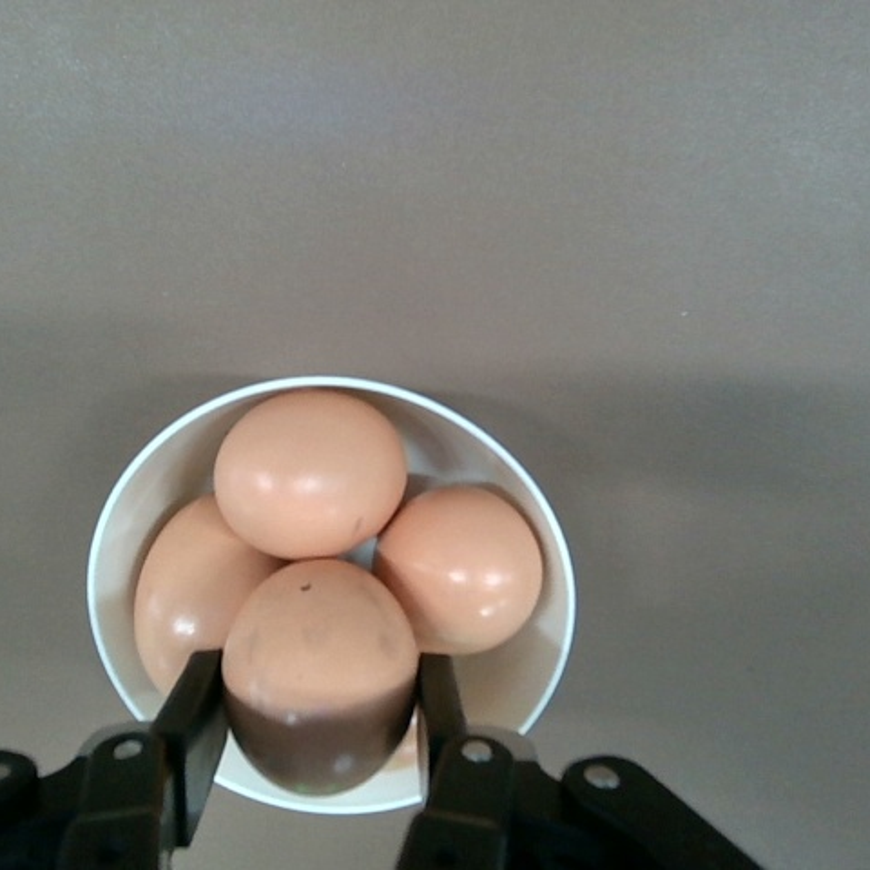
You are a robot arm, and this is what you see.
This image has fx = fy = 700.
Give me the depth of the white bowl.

Roughly 0.190 m.

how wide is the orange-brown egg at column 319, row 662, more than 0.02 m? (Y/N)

Y.

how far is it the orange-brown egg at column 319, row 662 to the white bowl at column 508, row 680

Roughly 0.070 m.

